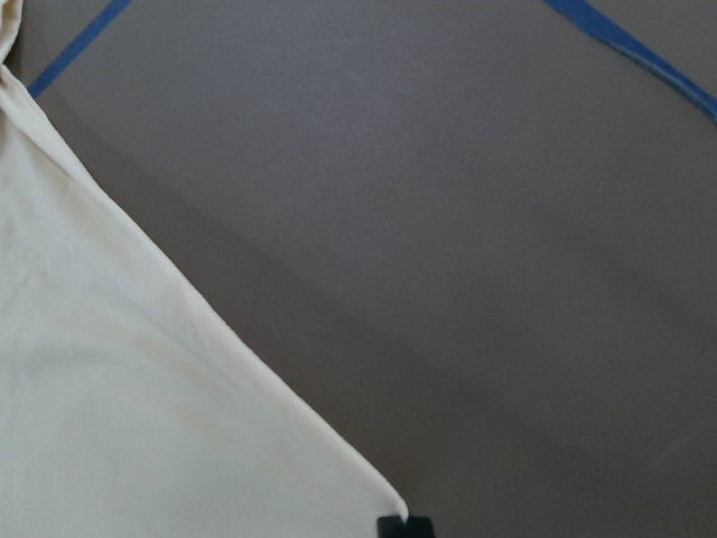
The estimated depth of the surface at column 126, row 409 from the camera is 0.224 m.
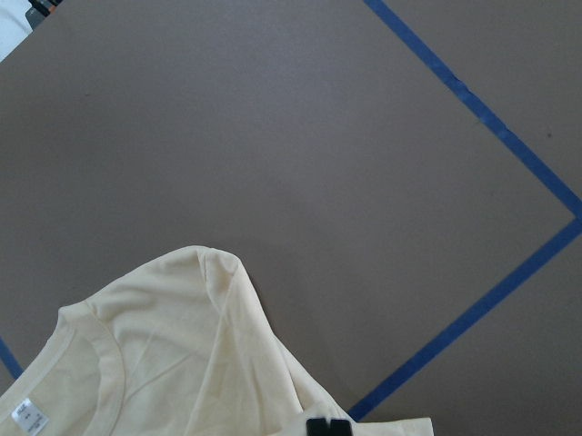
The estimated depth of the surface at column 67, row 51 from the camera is 0.351 m.
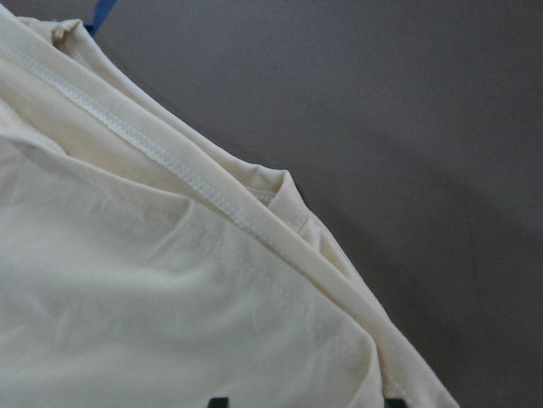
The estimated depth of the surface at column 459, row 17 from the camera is 0.171 m.
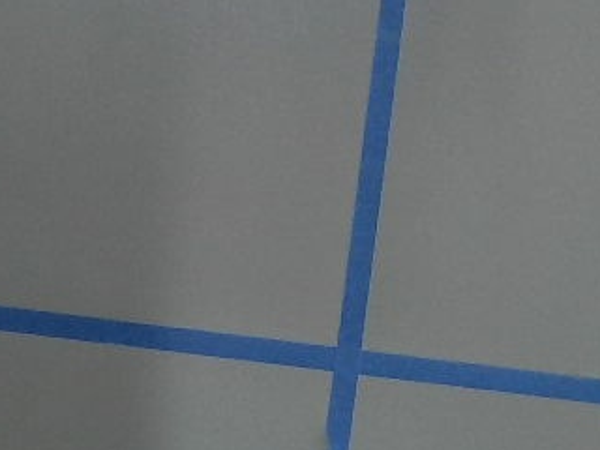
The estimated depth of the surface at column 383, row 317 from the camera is 0.351 m.
